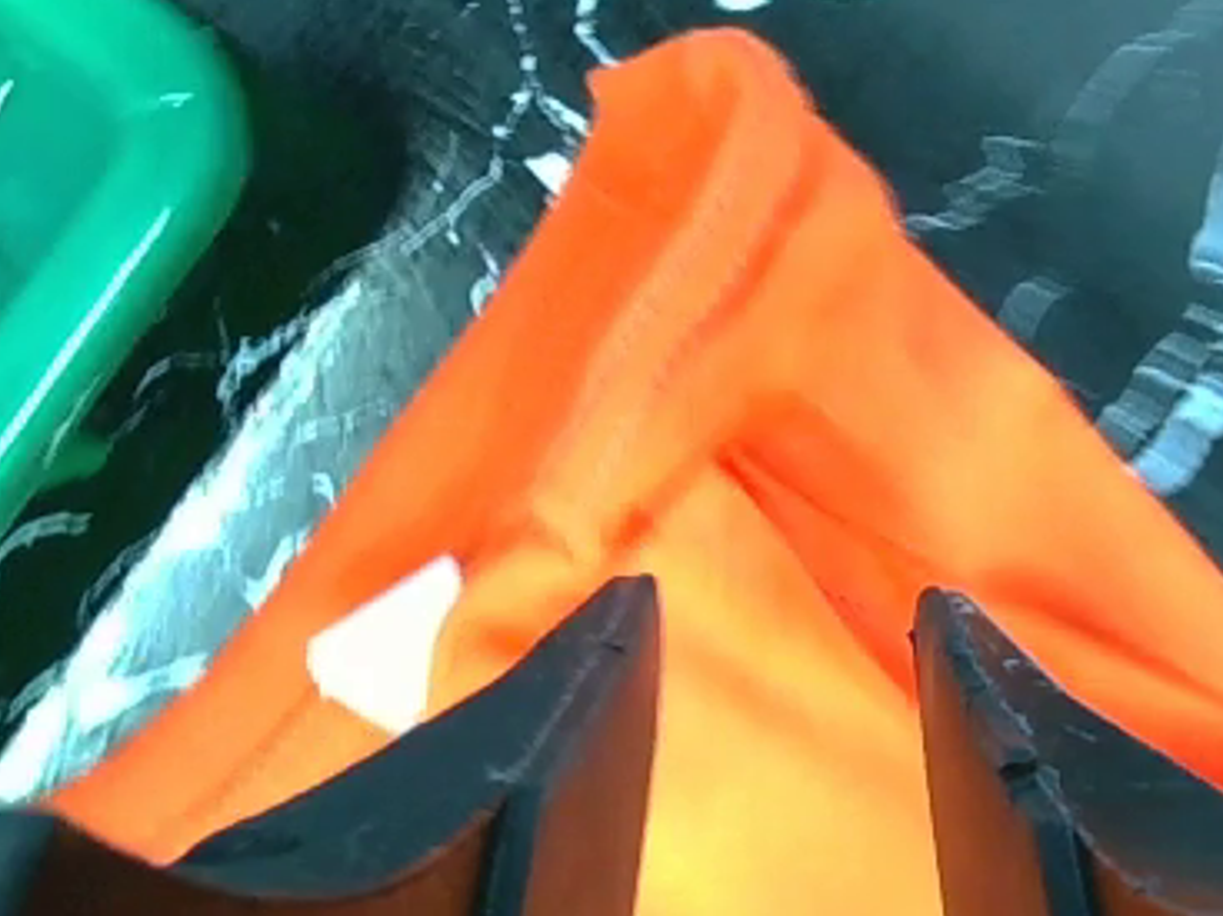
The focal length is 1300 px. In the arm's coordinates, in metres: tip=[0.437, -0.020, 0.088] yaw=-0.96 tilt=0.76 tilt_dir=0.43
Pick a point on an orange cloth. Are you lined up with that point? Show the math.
Orange cloth: at (721, 391)
Spot straight below the gripper: (725, 525)
Offset right in the picture ≈ -0.001 m
Offset up in the picture ≈ 0.023 m
Picture right, in the arm's axes = (cos(yaw), sin(yaw)) = (cos(-0.96), sin(-0.96)) = (0.574, -0.819)
Picture up, in the arm's axes = (-sin(yaw), cos(yaw)) = (0.819, 0.574)
Move = offset right * picture right + offset up * picture up = -0.001 * (0.574, -0.819) + 0.023 * (0.819, 0.574) = (0.018, 0.014) m
New position = tip + move = (0.437, -0.020) + (0.018, 0.014) = (0.455, -0.006) m
Length of the move = sqrt(0.018^2 + 0.014^2) = 0.023 m
Lined up (within 0.02 m)? 0.023 >= 0.02, so no
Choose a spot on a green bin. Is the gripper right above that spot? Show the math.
Green bin: at (11, 134)
Spot straight below the gripper: (725, 525)
Offset right in the picture ≈ -0.109 m
Offset up in the picture ≈ 0.060 m
Picture right, in the arm's axes = (cos(yaw), sin(yaw)) = (cos(-0.96), sin(-0.96)) = (0.574, -0.819)
Picture up, in the arm's axes = (-sin(yaw), cos(yaw)) = (0.819, 0.574)
Move = offset right * picture right + offset up * picture up = -0.109 * (0.574, -0.819) + 0.060 * (0.819, 0.574) = (-0.013, 0.124) m
New position = tip + move = (0.437, -0.020) + (-0.013, 0.124) = (0.424, 0.104) m
Length of the move = sqrt((-0.013)^2 + 0.124^2) = 0.125 m
Lined up (within 0.02 m)? 0.125 >= 0.02, so no
